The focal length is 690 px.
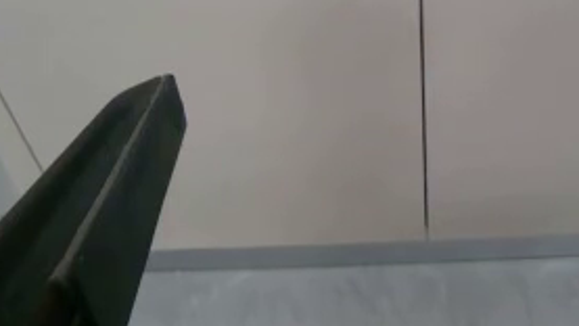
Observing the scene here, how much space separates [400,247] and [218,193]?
0.266m

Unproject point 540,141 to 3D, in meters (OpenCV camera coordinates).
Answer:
(0.259, -0.022, 0.669)

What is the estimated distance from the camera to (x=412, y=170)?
71.4 cm

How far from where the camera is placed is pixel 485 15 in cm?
57.2

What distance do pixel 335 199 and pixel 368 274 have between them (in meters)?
0.195

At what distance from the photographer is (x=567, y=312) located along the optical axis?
0.813 metres

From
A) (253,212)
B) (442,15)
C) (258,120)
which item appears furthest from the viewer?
(253,212)

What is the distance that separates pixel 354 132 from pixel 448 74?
0.117 m

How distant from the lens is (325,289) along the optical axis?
90.5cm

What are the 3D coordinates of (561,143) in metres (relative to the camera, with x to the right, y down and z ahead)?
(0.282, -0.019, 0.669)

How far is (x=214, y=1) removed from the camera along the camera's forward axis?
23.25 inches

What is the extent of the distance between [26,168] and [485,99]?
485 millimetres

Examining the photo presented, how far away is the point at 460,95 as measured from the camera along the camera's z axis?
2.093ft

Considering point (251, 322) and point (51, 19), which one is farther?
point (251, 322)

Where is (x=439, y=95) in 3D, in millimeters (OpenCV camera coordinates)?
(146, -65, 640)

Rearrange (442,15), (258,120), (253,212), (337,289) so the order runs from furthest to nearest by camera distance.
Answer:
(337,289) → (253,212) → (258,120) → (442,15)

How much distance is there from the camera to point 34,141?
72.5 centimetres

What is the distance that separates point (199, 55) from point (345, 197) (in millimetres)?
234

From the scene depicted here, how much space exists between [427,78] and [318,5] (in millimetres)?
128

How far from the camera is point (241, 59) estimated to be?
0.632 metres

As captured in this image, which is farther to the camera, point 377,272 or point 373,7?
point 377,272

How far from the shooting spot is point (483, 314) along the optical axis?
83.4 cm
